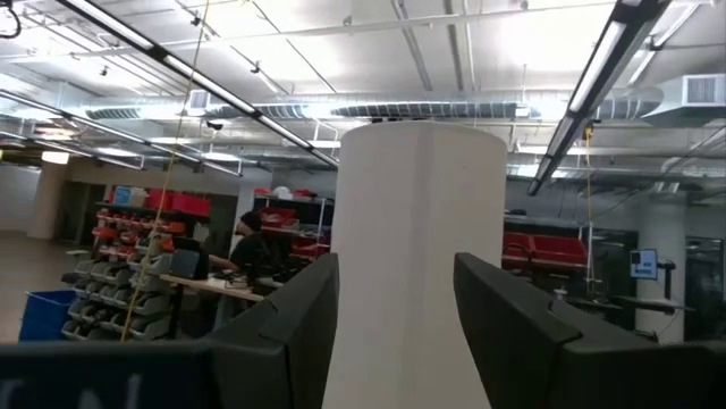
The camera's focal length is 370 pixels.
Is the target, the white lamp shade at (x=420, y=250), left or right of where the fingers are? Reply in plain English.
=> Relative to the gripper, the white lamp shade at (x=420, y=250) is on the right.
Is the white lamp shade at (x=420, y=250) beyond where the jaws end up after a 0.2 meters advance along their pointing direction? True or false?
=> false
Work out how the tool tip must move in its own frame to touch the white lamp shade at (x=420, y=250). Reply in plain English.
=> The hand-frame displacement from the fingertips to the white lamp shade at (x=420, y=250) is 0.031 meters to the right, 0.071 meters down and 0.157 meters forward.
